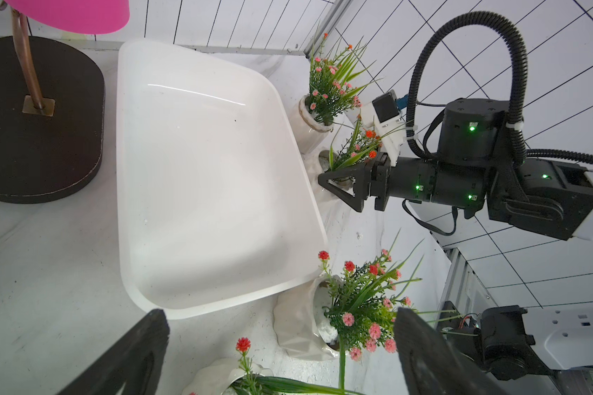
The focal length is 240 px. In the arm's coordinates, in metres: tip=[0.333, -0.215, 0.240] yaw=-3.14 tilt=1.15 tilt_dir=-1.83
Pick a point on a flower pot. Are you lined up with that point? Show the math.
Flower pot: pixel (310, 133)
Where the gripper would land if it went straight down: (169, 345)
Gap right in the image ≈ 0.171 m
Gap up in the image ≈ 0.331 m
Image right, in the arm's axes = (cos(yaw), sin(yaw)) = (cos(-3.14), sin(-3.14)) = (-1.000, -0.002)
Image up, in the arm's axes = (-sin(yaw), cos(yaw)) = (0.002, -1.000)
Move = gap right × image right + gap up × image up = 0.171 × (-1.000, -0.002) + 0.331 × (0.002, -1.000) = (-0.170, -0.331) m
Target = tip + move = (0.333, -0.215) + (-0.170, -0.331) = (0.163, -0.546) m
Length of the move = √((-0.170)² + (-0.331)²) = 0.372 m
Lined up (within 0.02 m)? 0.372 ≥ 0.02, so no
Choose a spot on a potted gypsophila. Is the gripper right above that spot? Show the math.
Potted gypsophila: pixel (331, 97)
Where the gripper would land if it went straight down: (169, 345)
Gap right in the image ≈ 0.179 m
Gap up in the image ≈ 0.369 m
Image right, in the arm's axes = (cos(yaw), sin(yaw)) = (cos(-3.14), sin(-3.14)) = (-1.000, -0.002)
Image up, in the arm's axes = (-sin(yaw), cos(yaw)) = (0.002, -1.000)
Move = gap right × image right + gap up × image up = 0.179 × (-1.000, -0.002) + 0.369 × (0.002, -1.000) = (-0.178, -0.369) m
Target = tip + move = (0.333, -0.215) + (-0.178, -0.369) = (0.155, -0.584) m
Length of the move = √((-0.178)² + (-0.369)²) = 0.410 m
Lined up (within 0.02 m)? 0.410 ≥ 0.02, so no
